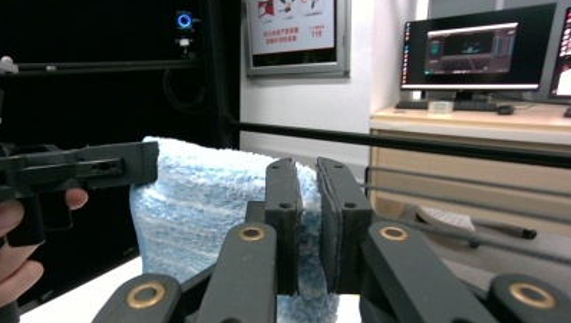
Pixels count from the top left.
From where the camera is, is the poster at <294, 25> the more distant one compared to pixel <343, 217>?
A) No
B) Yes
B) Yes
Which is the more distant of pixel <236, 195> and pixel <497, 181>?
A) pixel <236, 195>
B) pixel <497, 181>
B) pixel <497, 181>
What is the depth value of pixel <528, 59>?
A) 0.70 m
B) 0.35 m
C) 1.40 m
C) 1.40 m
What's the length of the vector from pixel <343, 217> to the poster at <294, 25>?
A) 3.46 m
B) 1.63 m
B) 1.63 m
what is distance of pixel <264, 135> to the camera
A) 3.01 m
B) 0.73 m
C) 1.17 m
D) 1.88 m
D) 1.88 m
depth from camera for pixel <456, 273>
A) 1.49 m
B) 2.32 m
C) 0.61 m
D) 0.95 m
A) 1.49 m
